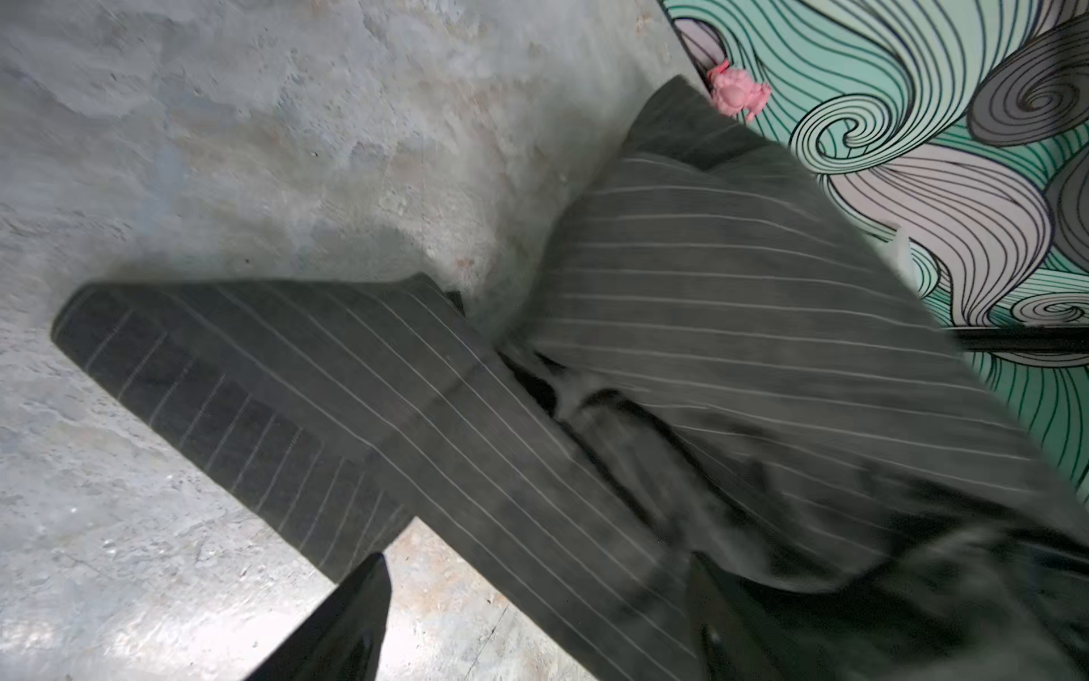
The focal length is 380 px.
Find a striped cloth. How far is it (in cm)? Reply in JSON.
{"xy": [724, 398], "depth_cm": 20.0}
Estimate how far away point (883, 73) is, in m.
0.394
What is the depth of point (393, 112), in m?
0.208
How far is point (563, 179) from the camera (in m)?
0.287
